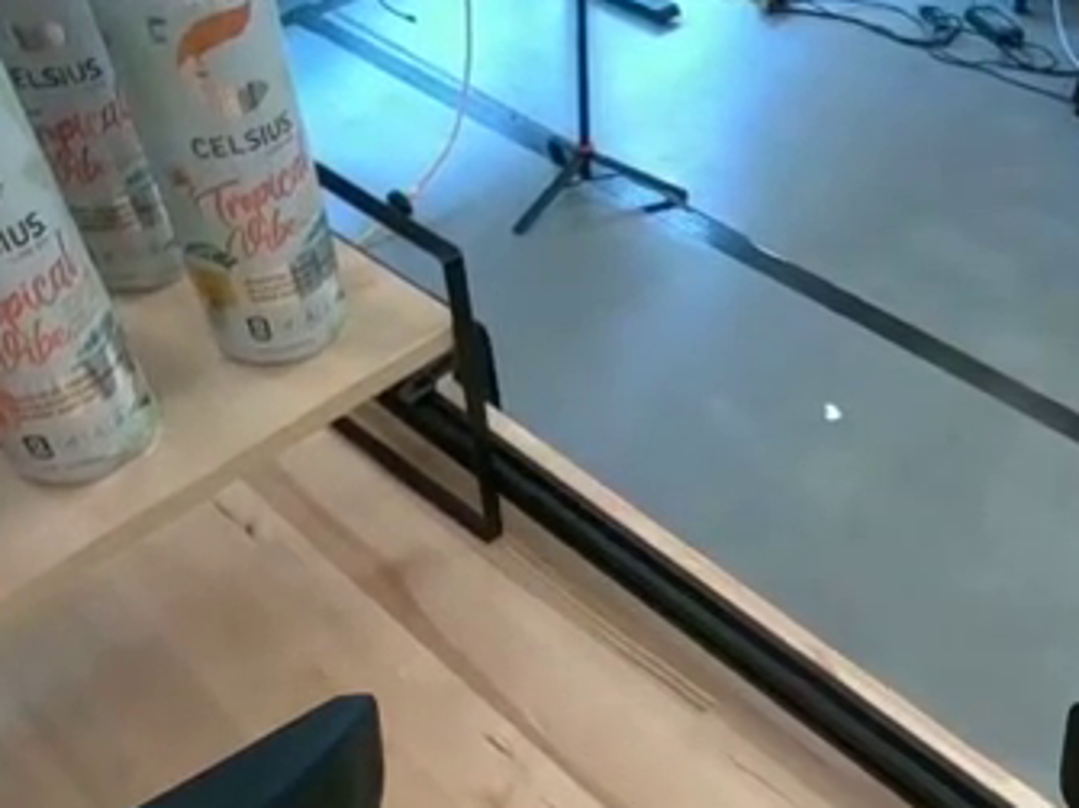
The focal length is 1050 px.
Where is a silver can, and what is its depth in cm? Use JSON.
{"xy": [127, 207], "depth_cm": 43.3}
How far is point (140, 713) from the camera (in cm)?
49.3
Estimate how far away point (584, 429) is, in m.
1.892
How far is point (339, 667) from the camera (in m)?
0.512
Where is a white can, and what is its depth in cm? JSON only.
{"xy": [191, 30], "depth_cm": 32.6}
